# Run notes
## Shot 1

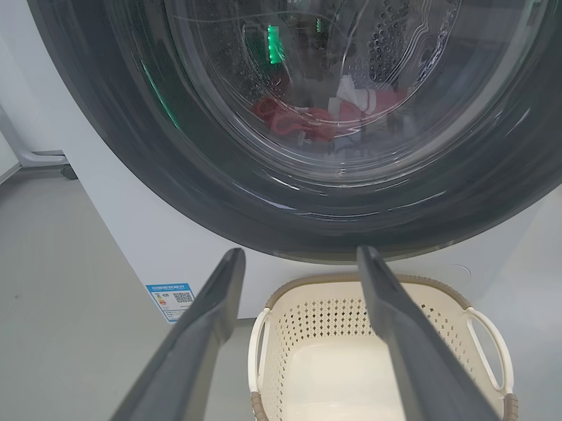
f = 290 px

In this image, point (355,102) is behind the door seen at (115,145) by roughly 113 millimetres.
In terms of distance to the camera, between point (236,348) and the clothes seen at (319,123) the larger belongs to point (236,348).
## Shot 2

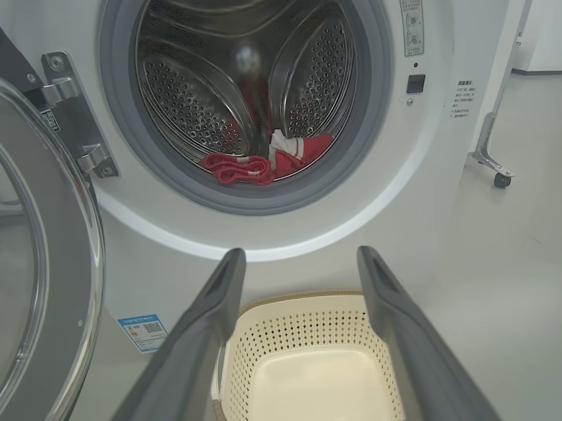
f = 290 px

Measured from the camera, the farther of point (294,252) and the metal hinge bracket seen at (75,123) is point (294,252).
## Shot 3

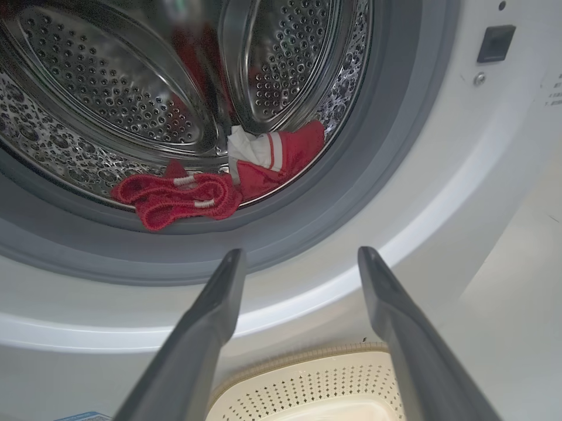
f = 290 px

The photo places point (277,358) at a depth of 332 millimetres.
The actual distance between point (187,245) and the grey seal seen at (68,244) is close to 78 millimetres.
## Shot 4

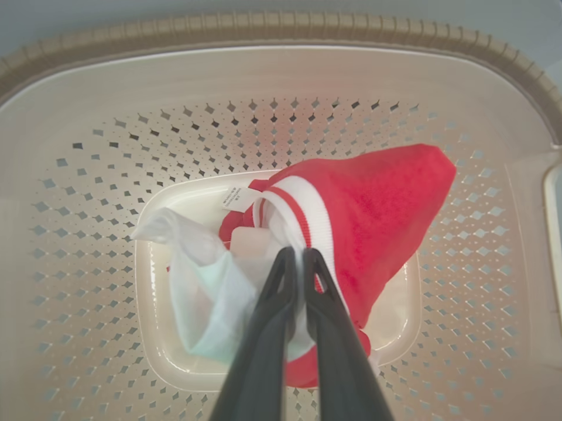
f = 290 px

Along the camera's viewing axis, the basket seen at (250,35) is 109 millimetres out.
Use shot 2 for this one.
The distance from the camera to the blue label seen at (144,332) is 472 millimetres.
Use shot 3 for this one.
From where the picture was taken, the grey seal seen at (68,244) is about 190 millimetres away.
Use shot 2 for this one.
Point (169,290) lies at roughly 426 millimetres from the camera.
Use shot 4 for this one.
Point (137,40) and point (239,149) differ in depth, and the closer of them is point (137,40).
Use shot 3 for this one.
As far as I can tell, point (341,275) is 278 millimetres from the camera.
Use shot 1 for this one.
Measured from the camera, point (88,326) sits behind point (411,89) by 202 millimetres.
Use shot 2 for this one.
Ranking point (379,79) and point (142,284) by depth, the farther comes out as point (142,284).
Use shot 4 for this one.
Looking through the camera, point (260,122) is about 159 millimetres away.
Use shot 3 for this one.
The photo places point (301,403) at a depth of 387 millimetres.
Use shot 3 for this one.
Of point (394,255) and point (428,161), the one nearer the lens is point (428,161).
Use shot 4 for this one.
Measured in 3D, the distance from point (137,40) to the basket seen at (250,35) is 41 millimetres.
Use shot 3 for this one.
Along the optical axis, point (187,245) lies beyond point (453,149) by 34 millimetres.
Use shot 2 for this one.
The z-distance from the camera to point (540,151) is 1130 millimetres.
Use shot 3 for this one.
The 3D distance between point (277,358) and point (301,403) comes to 110 millimetres.
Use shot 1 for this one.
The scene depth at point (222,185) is 272 millimetres.
